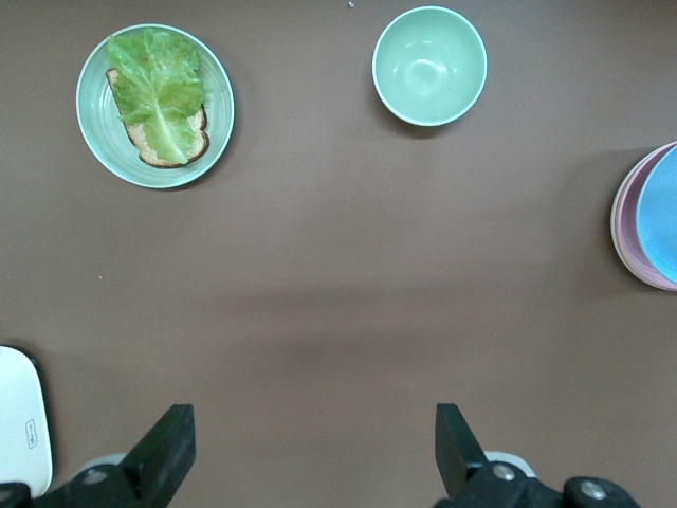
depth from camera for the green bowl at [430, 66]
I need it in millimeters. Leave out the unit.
512

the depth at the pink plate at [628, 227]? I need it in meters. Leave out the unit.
0.517

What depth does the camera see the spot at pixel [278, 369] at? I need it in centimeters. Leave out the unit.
57.9

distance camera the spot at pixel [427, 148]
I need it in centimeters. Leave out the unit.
54.0

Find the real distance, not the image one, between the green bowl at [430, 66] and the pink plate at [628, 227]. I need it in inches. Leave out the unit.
12.8

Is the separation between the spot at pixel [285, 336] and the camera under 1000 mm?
Yes.

